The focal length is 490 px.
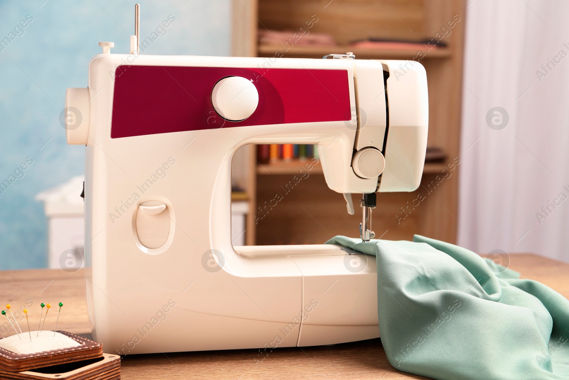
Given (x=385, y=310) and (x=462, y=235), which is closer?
(x=385, y=310)

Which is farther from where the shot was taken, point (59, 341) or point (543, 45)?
point (543, 45)

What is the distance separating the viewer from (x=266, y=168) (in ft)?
8.11

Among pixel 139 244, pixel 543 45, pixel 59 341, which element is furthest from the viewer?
pixel 543 45

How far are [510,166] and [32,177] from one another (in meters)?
2.56

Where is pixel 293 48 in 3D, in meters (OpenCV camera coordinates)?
(0.04, -0.69, 2.43)

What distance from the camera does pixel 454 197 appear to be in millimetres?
2635

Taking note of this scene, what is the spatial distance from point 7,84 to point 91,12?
0.59m

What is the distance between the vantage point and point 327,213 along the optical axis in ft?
9.41

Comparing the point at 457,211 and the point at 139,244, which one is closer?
the point at 139,244

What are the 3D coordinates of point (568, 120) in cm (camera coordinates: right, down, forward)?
(126, -31, 219)

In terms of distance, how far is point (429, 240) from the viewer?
1051 millimetres

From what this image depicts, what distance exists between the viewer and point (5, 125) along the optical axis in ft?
8.72

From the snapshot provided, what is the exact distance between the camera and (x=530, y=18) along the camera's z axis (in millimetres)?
2393

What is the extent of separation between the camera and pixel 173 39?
2.76m

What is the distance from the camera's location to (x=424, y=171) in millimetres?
2652

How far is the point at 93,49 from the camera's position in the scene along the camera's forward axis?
272 cm

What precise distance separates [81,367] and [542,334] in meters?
0.72

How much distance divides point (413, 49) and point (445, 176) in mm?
698

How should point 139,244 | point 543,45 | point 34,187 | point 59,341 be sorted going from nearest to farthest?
point 59,341 < point 139,244 < point 543,45 < point 34,187

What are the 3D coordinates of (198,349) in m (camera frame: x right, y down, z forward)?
(-0.15, 0.28, 0.85)

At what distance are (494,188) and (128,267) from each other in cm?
223

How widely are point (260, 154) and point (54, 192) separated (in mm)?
1030
